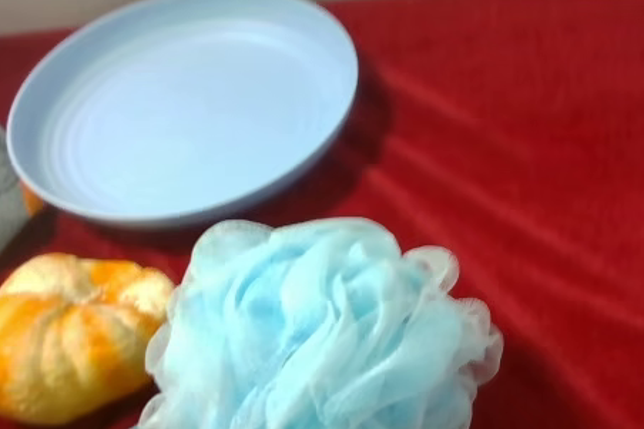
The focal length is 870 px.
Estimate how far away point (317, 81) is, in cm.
58.2
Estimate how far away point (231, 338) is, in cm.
34.3
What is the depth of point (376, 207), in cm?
51.5
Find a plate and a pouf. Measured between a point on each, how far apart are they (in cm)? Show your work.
Plate: at (187, 99), depth ≈ 58.9 cm
Pouf: at (319, 371), depth ≈ 33.0 cm
Gap in the image plane ≈ 19.5 cm
Depth gap = 58.9 - 33.0 = 25.9 cm
Straight-line distance = √(gap in the image plane² + depth gap²) = √(19.5² + 25.9²) = 32.4 cm
